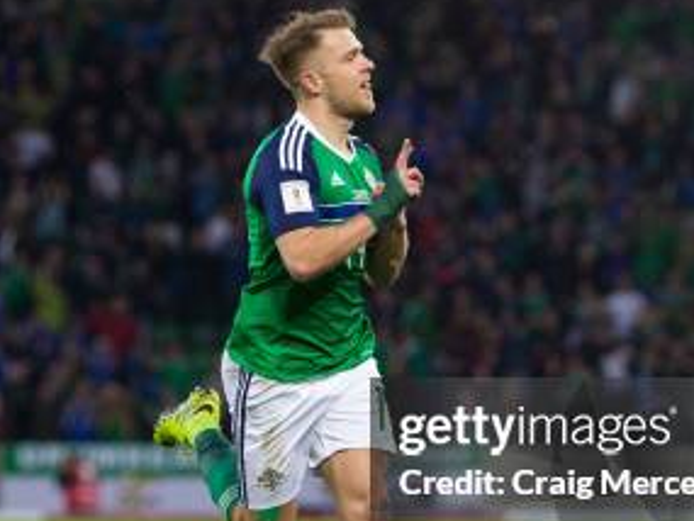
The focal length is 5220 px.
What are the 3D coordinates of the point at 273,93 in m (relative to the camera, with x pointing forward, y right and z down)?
(67.94, -0.95, -2.17)

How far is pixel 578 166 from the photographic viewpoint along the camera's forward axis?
214 feet

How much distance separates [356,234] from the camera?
62.7 ft

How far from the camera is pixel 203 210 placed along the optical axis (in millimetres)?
65293

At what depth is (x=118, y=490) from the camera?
59.1m

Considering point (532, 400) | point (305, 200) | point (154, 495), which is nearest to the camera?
point (305, 200)

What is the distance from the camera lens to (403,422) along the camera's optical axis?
2510cm

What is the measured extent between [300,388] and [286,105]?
48.3 m

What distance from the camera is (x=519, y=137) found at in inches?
2628

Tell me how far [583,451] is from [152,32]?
4584 centimetres

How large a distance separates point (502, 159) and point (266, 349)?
46010mm

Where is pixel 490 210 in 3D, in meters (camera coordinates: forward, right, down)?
(64.87, 1.78, -0.62)

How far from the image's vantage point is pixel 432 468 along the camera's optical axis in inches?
978

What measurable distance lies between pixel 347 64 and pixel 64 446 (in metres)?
39.4

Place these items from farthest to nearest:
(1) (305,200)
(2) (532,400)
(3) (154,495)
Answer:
1. (3) (154,495)
2. (2) (532,400)
3. (1) (305,200)

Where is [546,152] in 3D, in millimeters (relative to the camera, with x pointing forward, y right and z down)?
(66513, 2539, -1378)

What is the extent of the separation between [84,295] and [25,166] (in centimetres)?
360

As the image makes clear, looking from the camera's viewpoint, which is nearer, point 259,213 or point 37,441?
point 259,213

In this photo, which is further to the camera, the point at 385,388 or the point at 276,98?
the point at 276,98

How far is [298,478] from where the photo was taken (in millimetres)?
20122

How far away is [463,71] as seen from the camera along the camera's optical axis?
2692 inches

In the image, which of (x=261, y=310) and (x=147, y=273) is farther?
(x=147, y=273)

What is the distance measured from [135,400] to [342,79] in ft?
134
